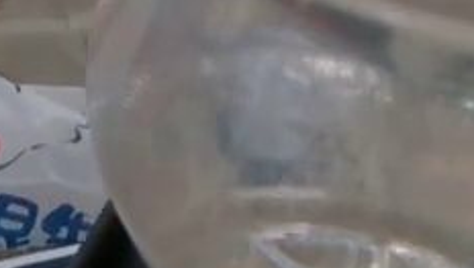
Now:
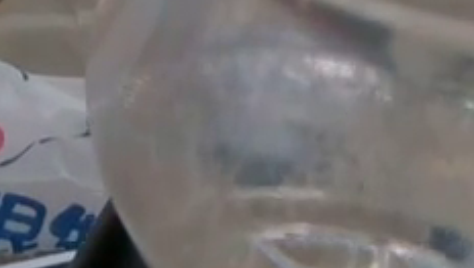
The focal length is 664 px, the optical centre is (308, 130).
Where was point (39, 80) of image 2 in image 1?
[31, 91]
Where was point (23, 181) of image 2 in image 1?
[15, 183]
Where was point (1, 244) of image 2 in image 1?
out of view
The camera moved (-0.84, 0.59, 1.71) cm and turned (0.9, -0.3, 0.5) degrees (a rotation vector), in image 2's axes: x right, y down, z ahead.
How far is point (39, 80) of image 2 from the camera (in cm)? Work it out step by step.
In image 1: (31, 91)
Lens distortion: small
Without the rotation = (31, 91) rotated by (-0.9, 0.3, -0.5) degrees = (35, 104)
Disparity in y = 104 - 80 = 24 px
Pixels from centre = 104 - 130 = -26 px
Depth = (focal length * move down - pixels from centre * move ahead) / disparity = (664 * 0.59 - (-26) * 1.71) / 24 = (391.76 - (-44.46)) / 24 = 436.22 / 24 = 18.2 cm
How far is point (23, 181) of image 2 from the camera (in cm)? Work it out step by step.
In image 1: (15, 183)
Lens distortion: small
Without the rotation = (15, 183) rotated by (-0.9, 0.3, -0.5) degrees = (19, 196)
Disparity in y = 196 - 181 = 15 px
Pixels from centre = 196 - 130 = 66 px
Depth = (focal length * move down - pixels from centre * move ahead) / disparity = (664 * 0.59 - 66 * 1.71) / 15 = (391.76 - 112.86) / 15 = 278.9 / 15 = 18.6 cm
